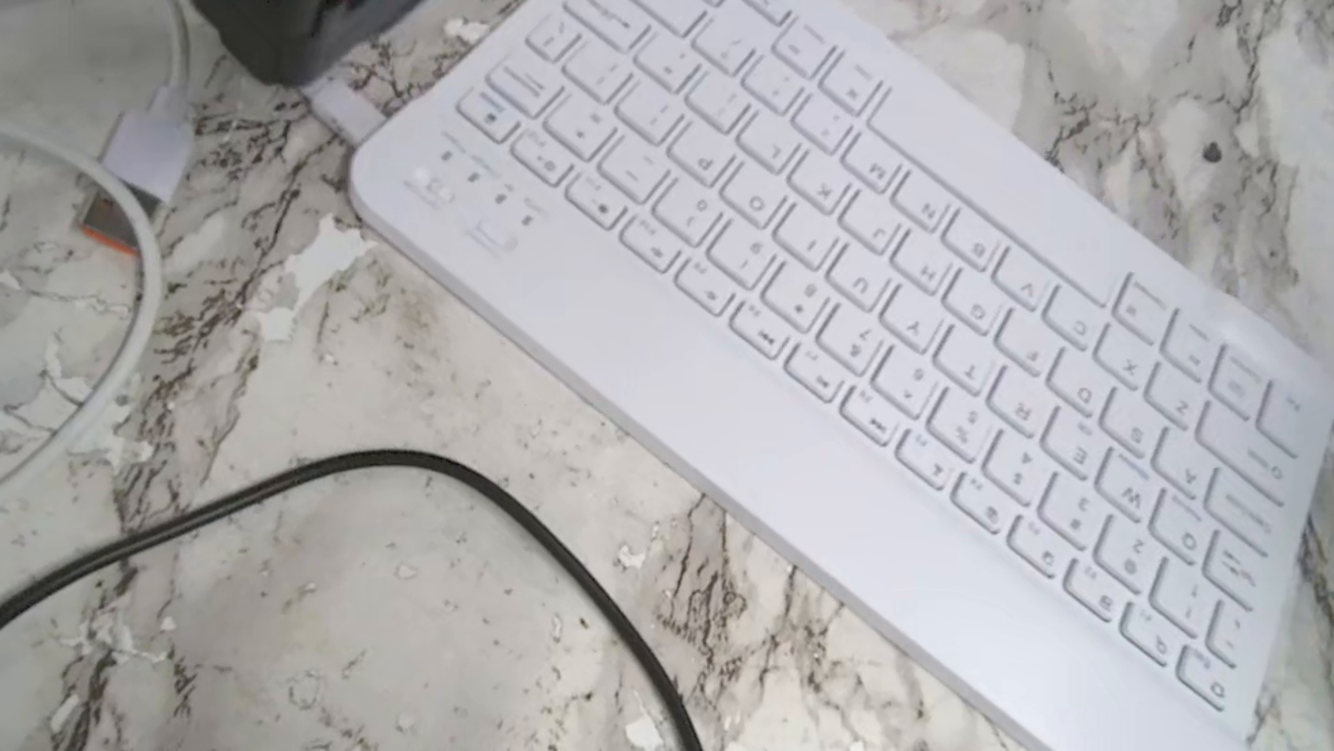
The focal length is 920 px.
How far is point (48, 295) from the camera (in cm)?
19.2
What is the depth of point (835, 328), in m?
0.234
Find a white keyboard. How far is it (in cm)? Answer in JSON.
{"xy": [1021, 438], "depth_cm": 23.6}
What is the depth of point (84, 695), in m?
0.168
